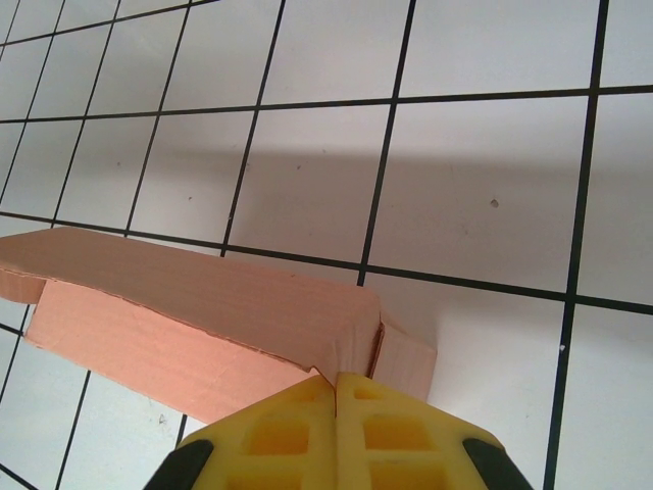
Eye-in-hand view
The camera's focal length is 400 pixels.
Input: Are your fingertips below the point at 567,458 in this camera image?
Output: no
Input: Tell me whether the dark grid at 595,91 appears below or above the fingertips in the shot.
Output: above
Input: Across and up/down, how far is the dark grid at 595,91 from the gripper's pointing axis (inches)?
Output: right 5.0, then up 2.2
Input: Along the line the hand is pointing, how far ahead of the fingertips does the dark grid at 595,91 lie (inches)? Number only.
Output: 5.4
